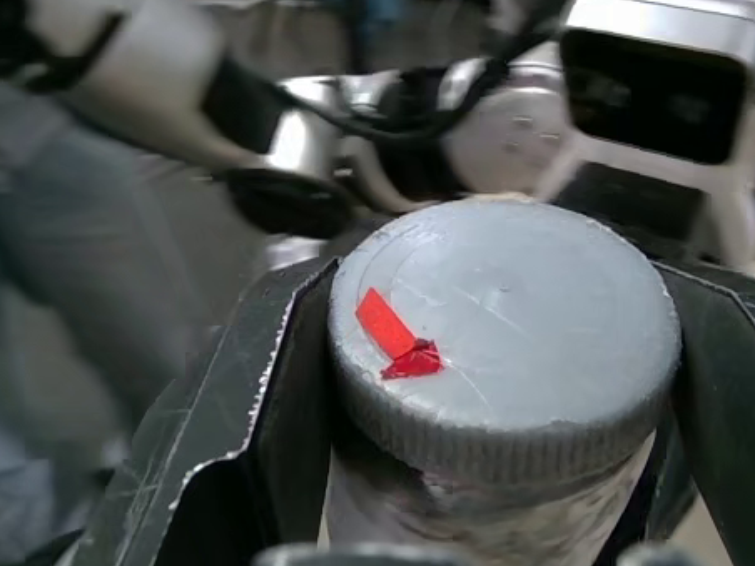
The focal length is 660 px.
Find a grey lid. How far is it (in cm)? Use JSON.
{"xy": [550, 323], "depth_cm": 8.3}
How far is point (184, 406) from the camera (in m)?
0.064
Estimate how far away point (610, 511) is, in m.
0.086
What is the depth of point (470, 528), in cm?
8.0
